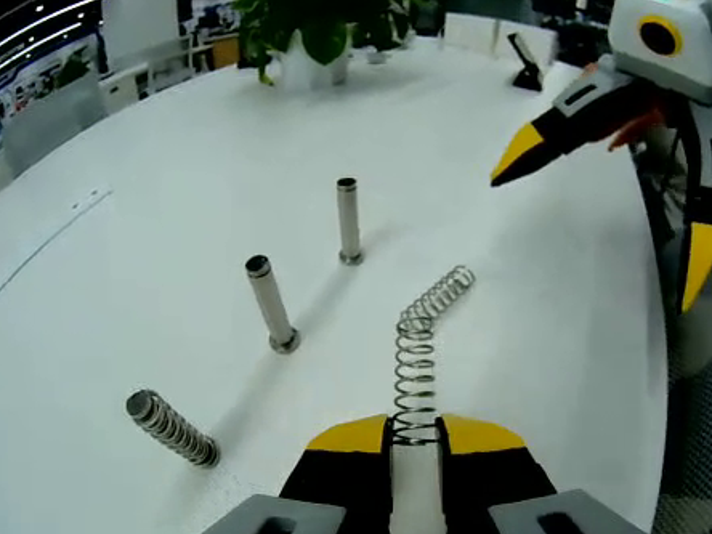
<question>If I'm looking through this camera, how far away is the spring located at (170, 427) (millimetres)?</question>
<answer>Estimated at 109 millimetres.</answer>
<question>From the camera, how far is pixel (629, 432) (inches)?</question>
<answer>Maybe 4.8 inches.</answer>
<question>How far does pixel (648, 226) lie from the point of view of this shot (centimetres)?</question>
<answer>Looks like 24.5 centimetres.</answer>
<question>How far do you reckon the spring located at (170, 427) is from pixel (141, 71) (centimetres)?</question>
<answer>I get 302.8 centimetres.</answer>
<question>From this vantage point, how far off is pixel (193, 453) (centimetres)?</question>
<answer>Looks like 12.5 centimetres.</answer>
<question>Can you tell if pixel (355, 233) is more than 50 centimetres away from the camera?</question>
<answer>no</answer>
